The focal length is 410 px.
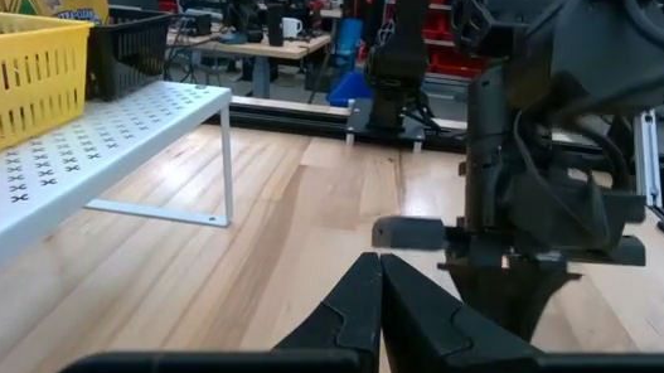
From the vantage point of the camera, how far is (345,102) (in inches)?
75.55

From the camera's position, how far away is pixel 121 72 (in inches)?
12.03

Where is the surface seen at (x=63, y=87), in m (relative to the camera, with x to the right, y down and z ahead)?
(-0.158, -0.058, 0.246)

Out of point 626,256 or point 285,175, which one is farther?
point 285,175

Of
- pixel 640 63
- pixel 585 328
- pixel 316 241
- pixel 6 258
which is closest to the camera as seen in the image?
pixel 6 258

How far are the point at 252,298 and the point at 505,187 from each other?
0.207 metres

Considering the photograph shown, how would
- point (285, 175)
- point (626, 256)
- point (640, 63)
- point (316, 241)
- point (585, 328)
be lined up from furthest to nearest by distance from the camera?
point (285, 175) > point (316, 241) > point (585, 328) > point (626, 256) > point (640, 63)

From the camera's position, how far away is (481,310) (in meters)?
0.263

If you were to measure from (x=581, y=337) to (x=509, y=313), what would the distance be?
0.101 meters

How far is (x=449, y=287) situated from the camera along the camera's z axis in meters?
0.353

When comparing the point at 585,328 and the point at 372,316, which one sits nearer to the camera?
the point at 372,316

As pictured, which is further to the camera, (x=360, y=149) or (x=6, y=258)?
(x=360, y=149)

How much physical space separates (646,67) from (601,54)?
0.020m

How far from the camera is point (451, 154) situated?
0.639 meters

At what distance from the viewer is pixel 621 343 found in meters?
0.304

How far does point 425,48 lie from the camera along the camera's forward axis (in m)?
0.572

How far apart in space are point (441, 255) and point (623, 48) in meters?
0.245

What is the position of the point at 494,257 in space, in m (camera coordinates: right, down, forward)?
(0.101, 0.044, 0.249)

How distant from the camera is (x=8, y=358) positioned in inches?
10.29

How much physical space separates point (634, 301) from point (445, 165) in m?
0.303

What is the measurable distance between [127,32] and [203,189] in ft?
0.709

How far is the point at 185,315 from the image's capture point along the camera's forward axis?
0.997 ft

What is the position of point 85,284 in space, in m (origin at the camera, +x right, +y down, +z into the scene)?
(-0.198, 0.078, 0.327)
